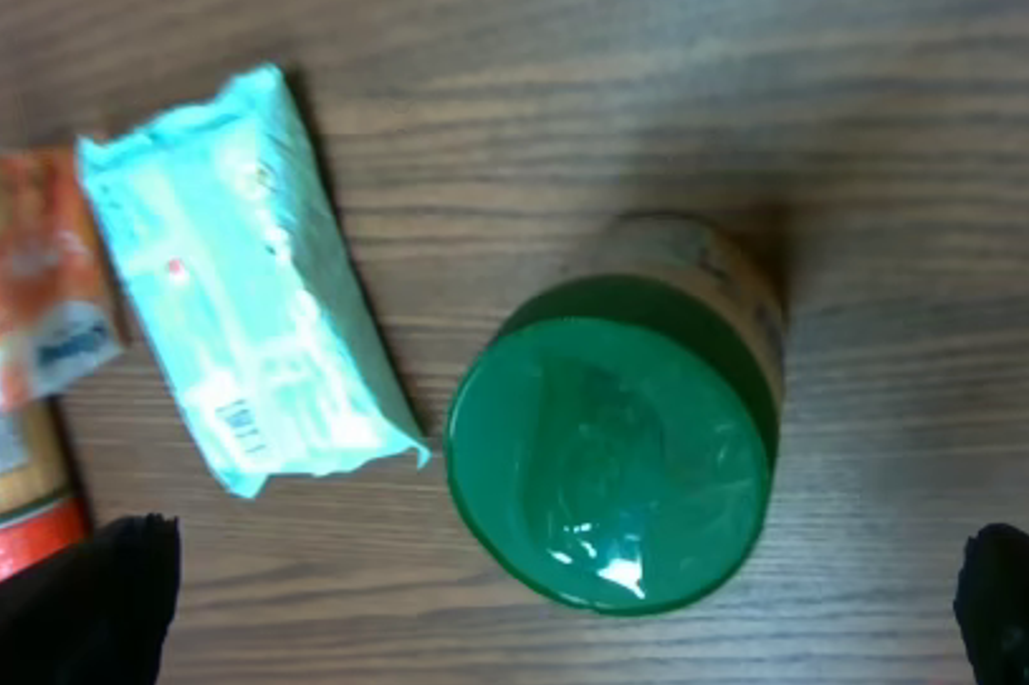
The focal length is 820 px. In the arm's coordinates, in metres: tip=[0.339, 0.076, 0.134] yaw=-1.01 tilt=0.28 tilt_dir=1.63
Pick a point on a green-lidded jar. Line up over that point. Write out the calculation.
Green-lidded jar: at (615, 413)
Going straight down, the gripper lands at: (651, 362)
Offset right in the image ≈ -0.007 m
Offset up in the image ≈ -0.011 m
Image right, in the arm's axes = (cos(yaw), sin(yaw)) = (cos(-1.01), sin(-1.01)) = (0.532, -0.847)
Image up, in the arm's axes = (-sin(yaw), cos(yaw)) = (0.847, 0.532)
Move = offset right · image right + offset up · image up = -0.007 · (0.532, -0.847) + (-0.011) · (0.847, 0.532) = (-0.013, 0.000) m
Goal = tip + move = (0.339, 0.076) + (-0.013, 0.000) = (0.326, 0.076) m
Length of the move = √((-0.013)² + 0.000²) = 0.013 m
Lined up before moving (within 0.02 m)? 0.013 < 0.02, so yes
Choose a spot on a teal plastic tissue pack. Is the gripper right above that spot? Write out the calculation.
Teal plastic tissue pack: at (206, 193)
Going straight down, the gripper lands at: (651, 362)
Offset right in the image ≈ -0.139 m
Offset up in the image ≈ 0.012 m
Image right, in the arm's axes = (cos(yaw), sin(yaw)) = (cos(-1.01), sin(-1.01)) = (0.532, -0.847)
Image up, in the arm's axes = (-sin(yaw), cos(yaw)) = (0.847, 0.532)
Move = offset right · image right + offset up · image up = -0.139 · (0.532, -0.847) + 0.012 · (0.847, 0.532) = (-0.064, 0.124) m
Goal = tip + move = (0.339, 0.076) + (-0.064, 0.124) = (0.275, 0.200) m
Length of the move = √((-0.064)² + 0.124²) = 0.140 m
Lined up (within 0.02 m)? 0.140 ≥ 0.02, so no
